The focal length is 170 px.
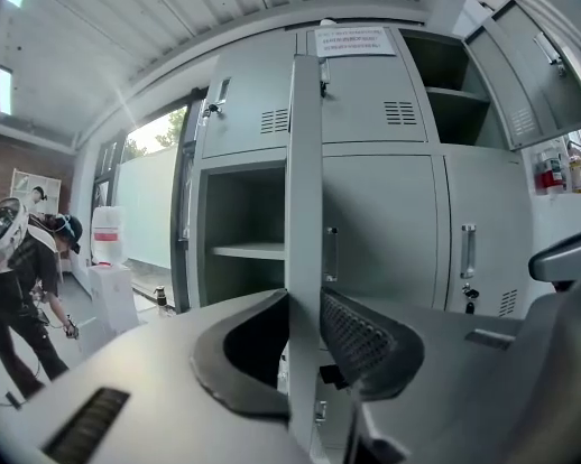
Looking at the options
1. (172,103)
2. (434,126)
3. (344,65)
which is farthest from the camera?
(172,103)

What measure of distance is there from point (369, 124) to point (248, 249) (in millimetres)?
383

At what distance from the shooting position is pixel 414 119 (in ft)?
0.860

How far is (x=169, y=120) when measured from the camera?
1.468 m

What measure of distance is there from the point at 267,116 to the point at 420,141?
0.353 m

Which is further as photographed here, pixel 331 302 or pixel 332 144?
pixel 332 144

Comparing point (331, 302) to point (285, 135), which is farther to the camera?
point (285, 135)

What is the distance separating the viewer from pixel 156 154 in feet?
5.017

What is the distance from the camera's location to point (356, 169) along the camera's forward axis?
12.04 inches

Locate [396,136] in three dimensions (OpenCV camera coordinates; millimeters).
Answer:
(220, -194, 278)

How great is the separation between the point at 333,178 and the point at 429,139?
0.752 ft

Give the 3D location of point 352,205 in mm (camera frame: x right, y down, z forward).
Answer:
(121, -50, 312)

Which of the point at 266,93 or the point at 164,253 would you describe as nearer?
the point at 266,93

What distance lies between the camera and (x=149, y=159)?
5.144ft

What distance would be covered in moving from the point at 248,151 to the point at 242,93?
0.625 feet

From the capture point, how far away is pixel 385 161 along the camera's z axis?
0.289 m

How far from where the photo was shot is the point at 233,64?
1.222 ft

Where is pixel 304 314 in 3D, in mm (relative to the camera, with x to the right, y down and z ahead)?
(9, 55, 108)

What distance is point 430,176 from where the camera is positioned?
265mm

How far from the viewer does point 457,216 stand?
25.2cm

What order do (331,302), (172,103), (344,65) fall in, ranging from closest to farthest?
(331,302), (344,65), (172,103)

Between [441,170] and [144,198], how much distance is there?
2.404 m

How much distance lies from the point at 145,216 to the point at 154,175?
47.3 cm
